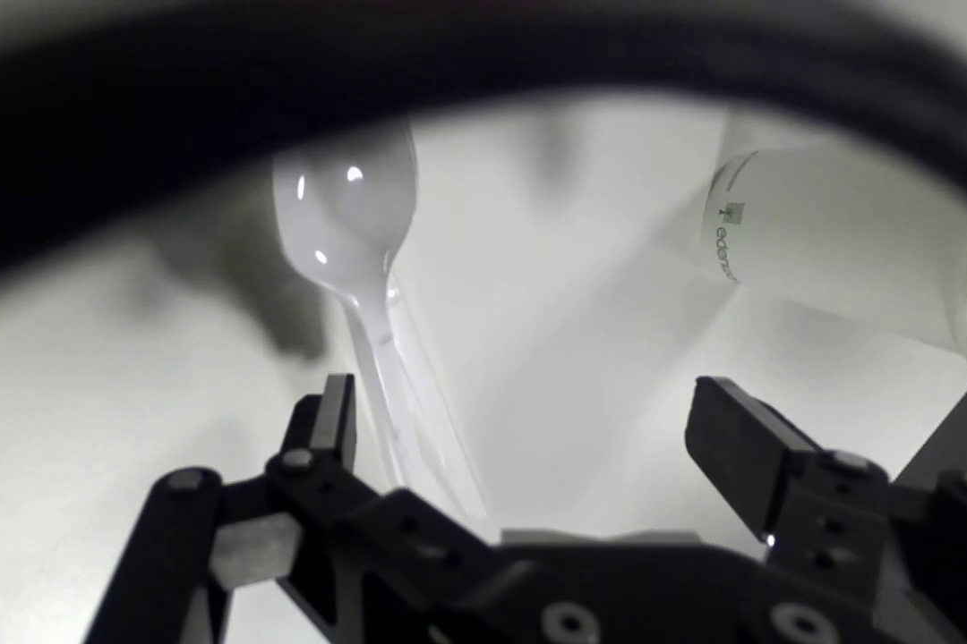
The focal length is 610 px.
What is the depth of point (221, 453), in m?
0.162
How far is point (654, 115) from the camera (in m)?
0.218
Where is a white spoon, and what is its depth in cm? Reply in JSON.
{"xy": [341, 180], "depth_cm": 15.9}
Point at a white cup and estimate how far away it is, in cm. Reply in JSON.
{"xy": [839, 231], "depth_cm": 19.8}
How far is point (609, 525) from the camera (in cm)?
26.3
